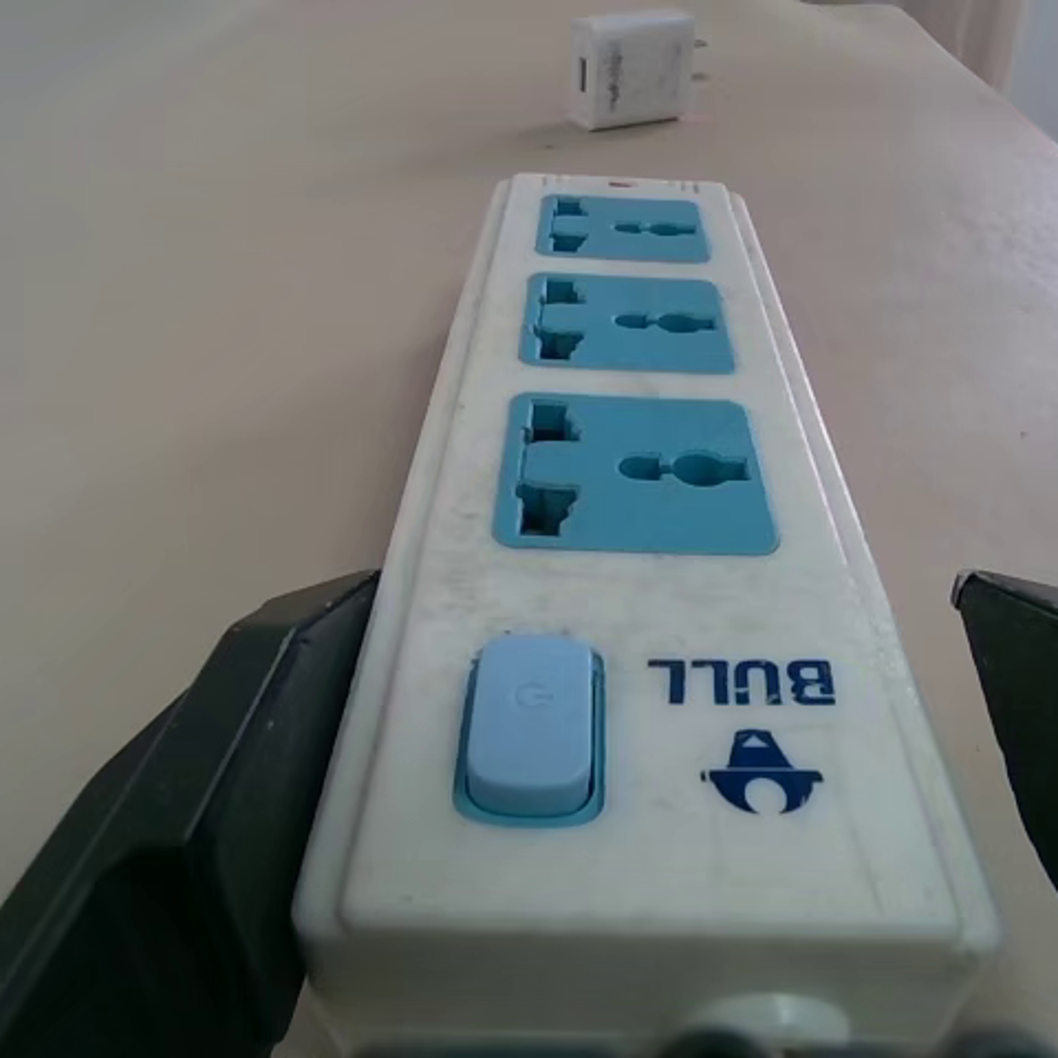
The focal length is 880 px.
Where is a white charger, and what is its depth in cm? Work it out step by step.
Position in the image: (635, 73)
Edges: (571, 71), (691, 71)
Span in pixels = 691 - 571 = 120 px
Actual span: about 4.5 cm
Distance from the camera = focal length * actual span / span in pixels = 880 * 4.5 / 120 = 33.0 cm
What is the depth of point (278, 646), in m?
0.075
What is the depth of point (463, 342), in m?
0.134
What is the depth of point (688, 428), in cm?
11.2
